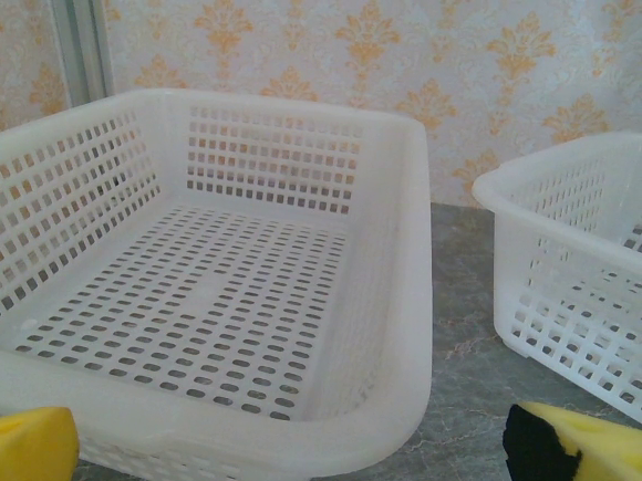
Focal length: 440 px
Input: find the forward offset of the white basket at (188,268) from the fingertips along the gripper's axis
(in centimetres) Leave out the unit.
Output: 23.5
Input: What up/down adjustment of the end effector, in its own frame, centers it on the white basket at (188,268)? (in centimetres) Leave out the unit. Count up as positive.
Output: -7.7
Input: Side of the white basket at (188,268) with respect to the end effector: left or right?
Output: left
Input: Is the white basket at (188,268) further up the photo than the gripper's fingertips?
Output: yes
